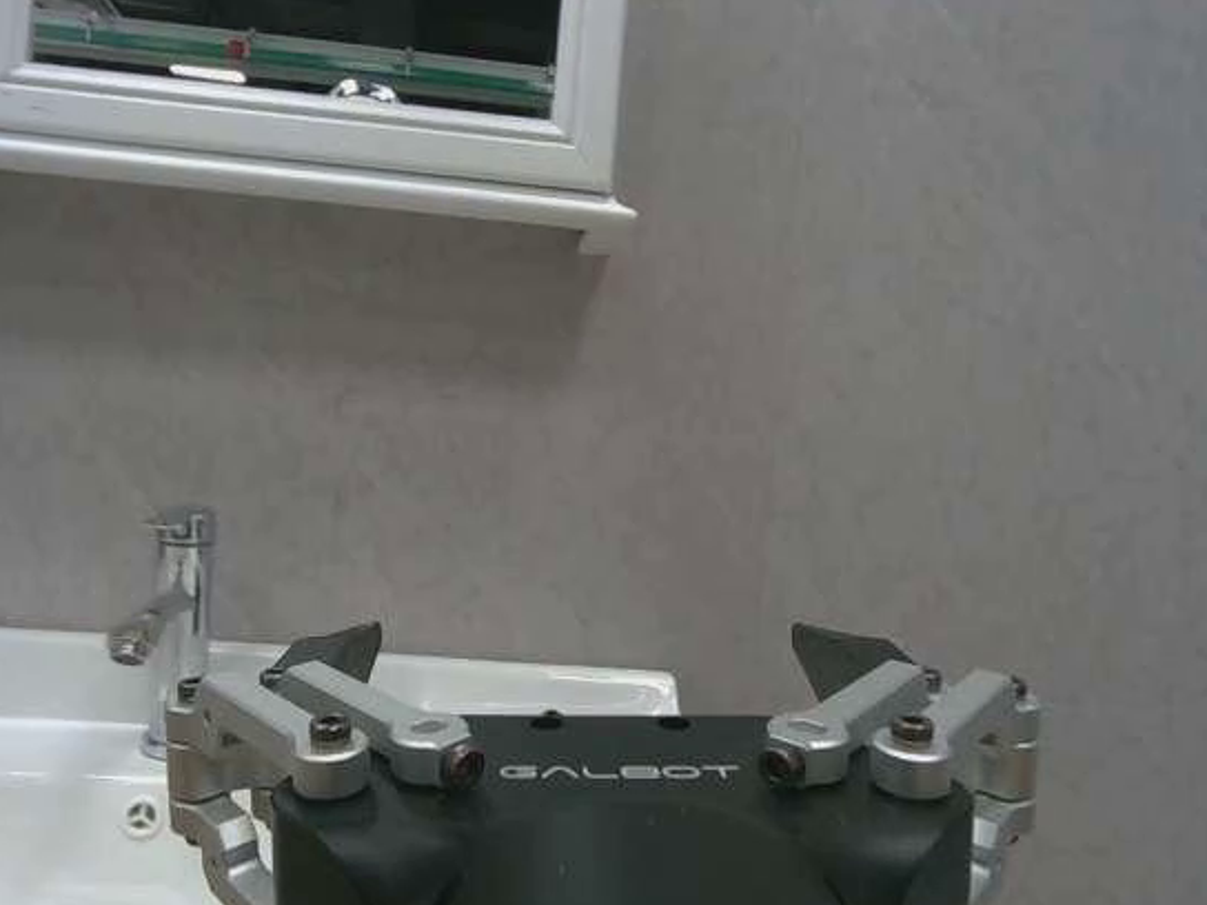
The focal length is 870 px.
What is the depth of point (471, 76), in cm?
66.1
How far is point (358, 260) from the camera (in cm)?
73.4
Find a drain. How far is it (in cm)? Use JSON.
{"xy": [140, 817], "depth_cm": 60.6}
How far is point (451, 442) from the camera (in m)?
0.745
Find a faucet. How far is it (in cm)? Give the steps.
Pixel: (185, 624)
Edges: (151, 757), (166, 511)
Size in the image = sqrt((166 - 151)^2 + (757 - 511)^2) = 246 px
Real size: about 19.3 cm
Distance = focal length * real size / size in the image = 870 * 19.3 / 246 = 68.3 cm
